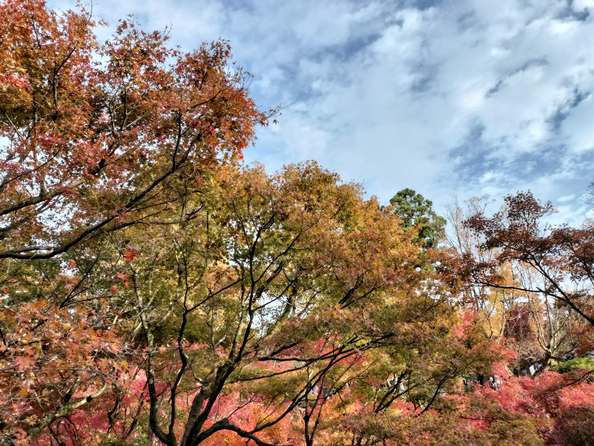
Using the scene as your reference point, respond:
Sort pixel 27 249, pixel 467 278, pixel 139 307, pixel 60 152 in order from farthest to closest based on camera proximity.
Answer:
pixel 467 278, pixel 139 307, pixel 60 152, pixel 27 249

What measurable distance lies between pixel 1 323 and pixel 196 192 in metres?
3.45

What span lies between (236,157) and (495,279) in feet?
27.0

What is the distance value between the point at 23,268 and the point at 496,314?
21.7 metres

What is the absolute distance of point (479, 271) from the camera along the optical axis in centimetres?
897

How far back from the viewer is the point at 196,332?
832 centimetres

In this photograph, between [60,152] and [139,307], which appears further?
[139,307]

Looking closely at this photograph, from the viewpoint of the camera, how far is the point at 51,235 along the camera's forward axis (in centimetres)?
650

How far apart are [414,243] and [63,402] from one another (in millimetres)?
13199

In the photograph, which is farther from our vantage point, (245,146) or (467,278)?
(467,278)

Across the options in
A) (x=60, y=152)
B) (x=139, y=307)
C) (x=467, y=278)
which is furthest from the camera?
(x=467, y=278)

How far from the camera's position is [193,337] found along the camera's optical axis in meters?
9.14

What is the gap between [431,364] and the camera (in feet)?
25.3

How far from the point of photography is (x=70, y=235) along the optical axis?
6316 mm

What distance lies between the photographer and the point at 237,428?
6.44 m

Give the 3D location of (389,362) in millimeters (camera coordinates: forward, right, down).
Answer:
(8172, 2562, 3837)

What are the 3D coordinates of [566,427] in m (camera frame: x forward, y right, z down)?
(7.43, 6.76, 5.12)

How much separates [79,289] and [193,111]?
4776 millimetres

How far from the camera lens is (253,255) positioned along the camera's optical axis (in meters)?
6.22

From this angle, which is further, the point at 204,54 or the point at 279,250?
the point at 279,250

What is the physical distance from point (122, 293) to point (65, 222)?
2.17 m

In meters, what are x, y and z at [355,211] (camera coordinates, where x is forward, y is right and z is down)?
(9.27, 1.83, -0.35)

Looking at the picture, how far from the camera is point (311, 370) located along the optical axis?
26.9ft
